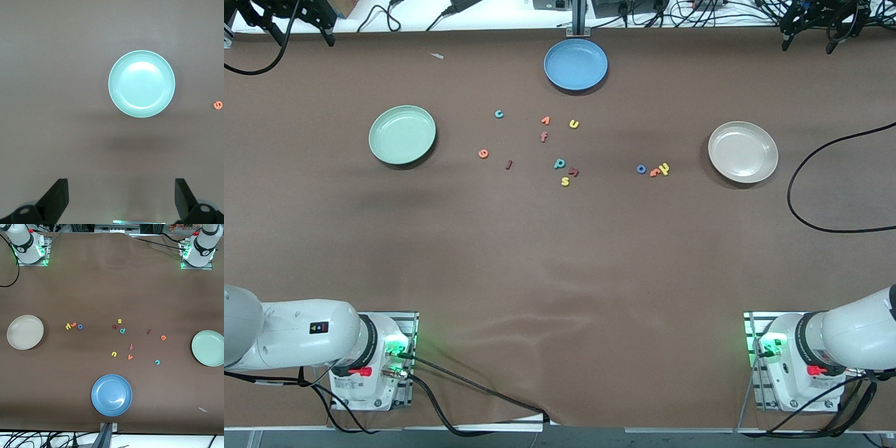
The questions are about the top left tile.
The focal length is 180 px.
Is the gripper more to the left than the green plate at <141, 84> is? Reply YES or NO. YES
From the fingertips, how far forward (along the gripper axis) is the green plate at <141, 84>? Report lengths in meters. 0.402 m
